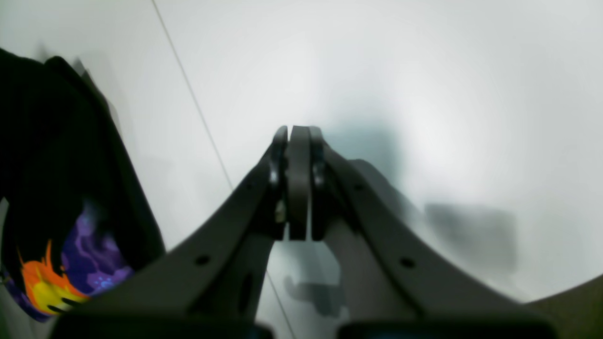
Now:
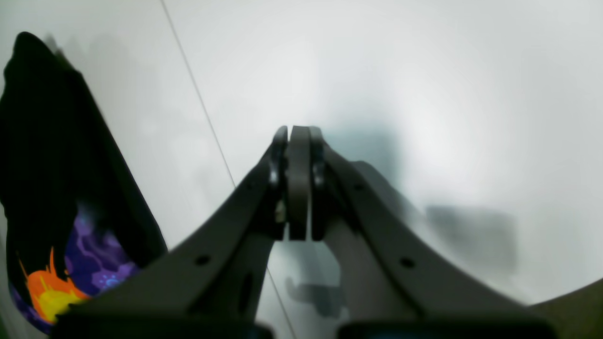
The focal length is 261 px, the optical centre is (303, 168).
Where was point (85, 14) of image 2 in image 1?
[77, 16]
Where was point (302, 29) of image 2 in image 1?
[296, 28]
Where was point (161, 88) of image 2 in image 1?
[155, 89]
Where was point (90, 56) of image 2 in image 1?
[82, 59]
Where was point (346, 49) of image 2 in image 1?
[341, 47]
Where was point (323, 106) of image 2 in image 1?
[318, 105]
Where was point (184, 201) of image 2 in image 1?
[182, 202]
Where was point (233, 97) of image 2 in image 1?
[228, 98]
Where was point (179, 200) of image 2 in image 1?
[176, 202]
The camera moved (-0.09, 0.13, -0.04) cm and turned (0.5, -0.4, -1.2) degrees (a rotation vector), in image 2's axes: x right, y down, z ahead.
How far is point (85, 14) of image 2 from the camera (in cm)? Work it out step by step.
Same point in image 1: (77, 16)
Lens distortion: small
With the camera's turn undone = (77, 16) rotated by (-0.5, 0.4, 1.2) degrees = (84, 15)
Shift in x = 84 − 85 = -1 px, too small to triangulate
Depth by eye ≈ 22.9 cm
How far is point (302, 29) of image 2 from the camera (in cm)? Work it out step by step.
Same point in image 1: (296, 28)
Lens distortion: small
With the camera's turn undone = (296, 28) rotated by (-0.5, 0.4, 1.2) degrees = (301, 31)
Shift in y = 31 − 29 = 2 px, too small to triangulate
Depth by eye ≈ 17.0 cm
